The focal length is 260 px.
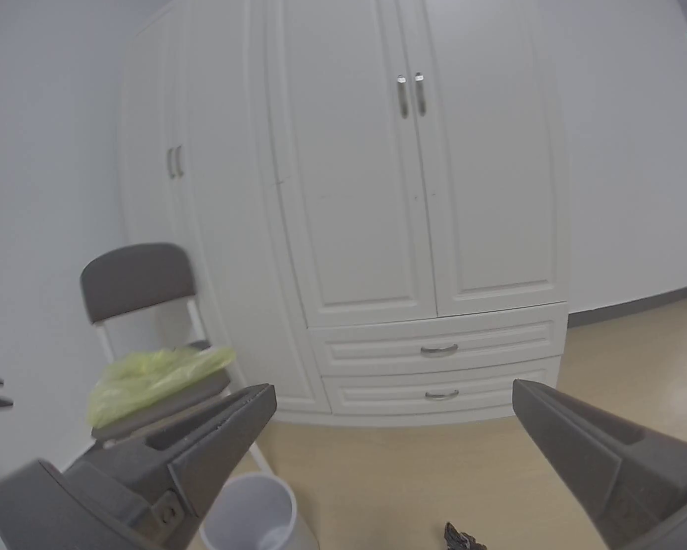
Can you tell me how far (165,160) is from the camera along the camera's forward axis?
0.800 metres

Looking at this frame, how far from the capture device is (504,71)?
0.451 metres

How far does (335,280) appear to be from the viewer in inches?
29.34

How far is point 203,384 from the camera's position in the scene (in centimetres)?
59.7

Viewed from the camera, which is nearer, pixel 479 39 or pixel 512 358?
pixel 479 39

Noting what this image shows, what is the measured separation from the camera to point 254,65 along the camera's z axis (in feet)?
2.046

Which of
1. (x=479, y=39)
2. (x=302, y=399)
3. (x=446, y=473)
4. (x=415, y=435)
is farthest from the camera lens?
(x=302, y=399)

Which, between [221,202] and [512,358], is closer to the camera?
[512,358]

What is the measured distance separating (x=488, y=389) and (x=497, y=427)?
0.171 meters

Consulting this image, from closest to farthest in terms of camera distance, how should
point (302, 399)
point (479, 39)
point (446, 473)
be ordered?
point (479, 39)
point (446, 473)
point (302, 399)

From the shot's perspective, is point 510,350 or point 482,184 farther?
point 510,350

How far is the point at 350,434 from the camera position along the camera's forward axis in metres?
0.890

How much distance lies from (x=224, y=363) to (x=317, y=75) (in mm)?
807

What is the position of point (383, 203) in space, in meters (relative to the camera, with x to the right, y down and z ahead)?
(0.100, -0.184, 0.645)

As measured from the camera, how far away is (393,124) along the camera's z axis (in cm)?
57.8

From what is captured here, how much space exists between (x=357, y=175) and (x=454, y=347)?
55.4 cm

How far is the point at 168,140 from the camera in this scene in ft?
2.545

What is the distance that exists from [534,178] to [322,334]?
0.754 metres

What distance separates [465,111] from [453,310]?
533 millimetres

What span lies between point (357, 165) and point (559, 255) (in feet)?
1.989

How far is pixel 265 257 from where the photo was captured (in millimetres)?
785

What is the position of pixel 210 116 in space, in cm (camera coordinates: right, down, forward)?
(-44.5, -49.2, 70.8)

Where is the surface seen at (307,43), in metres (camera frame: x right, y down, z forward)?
(-0.128, -0.640, 0.566)
